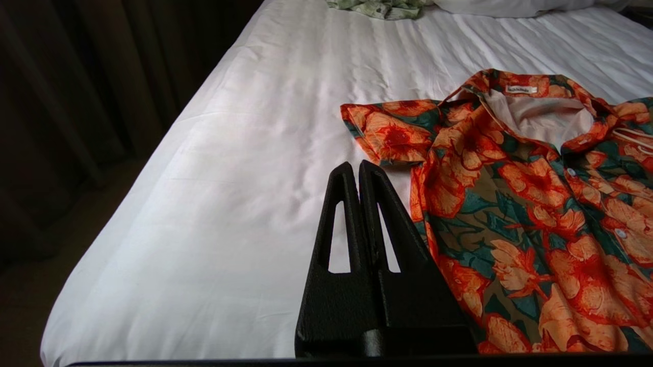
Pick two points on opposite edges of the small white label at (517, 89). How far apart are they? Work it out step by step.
Real size ~ 6.1 cm
Edge pixels: (506, 89), (537, 89)
Apparent size = 537 - 506 = 31 px
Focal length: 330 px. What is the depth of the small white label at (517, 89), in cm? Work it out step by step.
Distance = focal length * real size / apparent size = 330 * 6.1 / 31 = 64.9 cm
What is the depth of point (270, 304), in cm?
27.4
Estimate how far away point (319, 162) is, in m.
0.437
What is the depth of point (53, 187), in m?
1.024
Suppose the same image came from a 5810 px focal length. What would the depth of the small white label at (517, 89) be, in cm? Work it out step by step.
Distance = focal length * real size / apparent size = 5810 * 6.1 / 31 = 1143.3 cm
